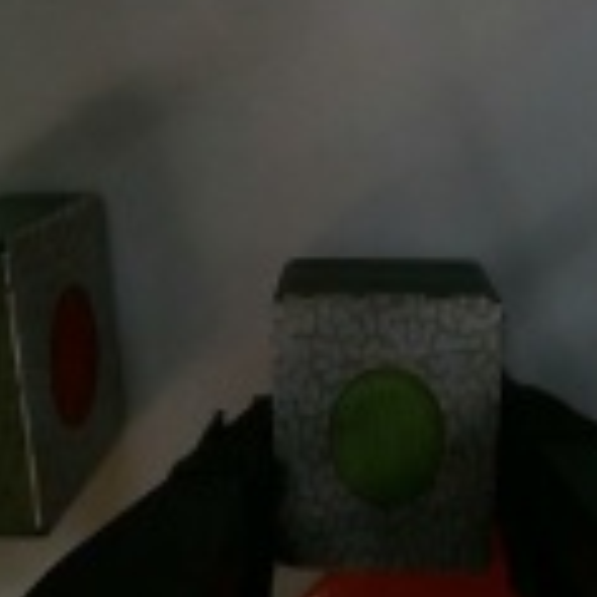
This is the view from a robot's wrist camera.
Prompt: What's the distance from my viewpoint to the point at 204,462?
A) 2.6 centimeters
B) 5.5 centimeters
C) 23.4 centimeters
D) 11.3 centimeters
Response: D)

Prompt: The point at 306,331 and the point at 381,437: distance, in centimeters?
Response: 1.8 centimeters

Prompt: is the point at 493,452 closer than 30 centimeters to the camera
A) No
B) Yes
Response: B)

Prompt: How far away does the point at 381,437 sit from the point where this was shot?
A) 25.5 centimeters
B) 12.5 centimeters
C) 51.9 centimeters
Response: B)

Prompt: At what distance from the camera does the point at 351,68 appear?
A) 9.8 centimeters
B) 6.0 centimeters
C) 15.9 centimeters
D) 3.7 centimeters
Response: C)

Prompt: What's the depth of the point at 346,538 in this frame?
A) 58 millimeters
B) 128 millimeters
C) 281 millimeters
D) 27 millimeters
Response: B)

